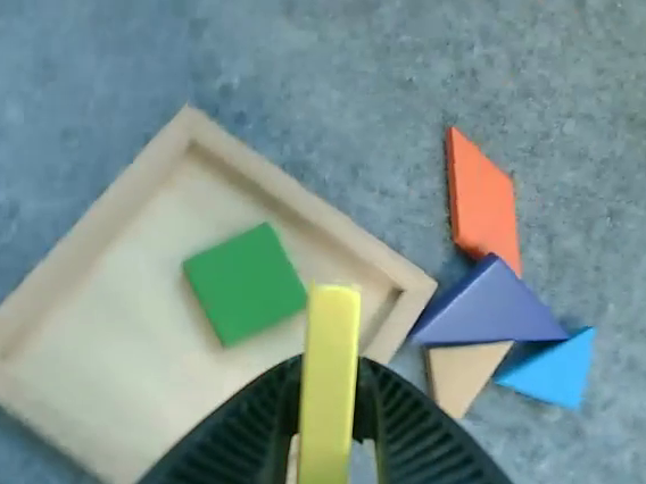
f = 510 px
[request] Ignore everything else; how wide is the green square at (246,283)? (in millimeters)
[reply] 35 millimeters
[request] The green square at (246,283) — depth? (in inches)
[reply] 7.2 inches
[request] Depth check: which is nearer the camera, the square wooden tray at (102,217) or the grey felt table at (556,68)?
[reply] The square wooden tray
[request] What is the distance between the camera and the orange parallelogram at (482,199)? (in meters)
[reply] 0.208 meters
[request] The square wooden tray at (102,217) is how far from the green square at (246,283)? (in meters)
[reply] 0.056 meters
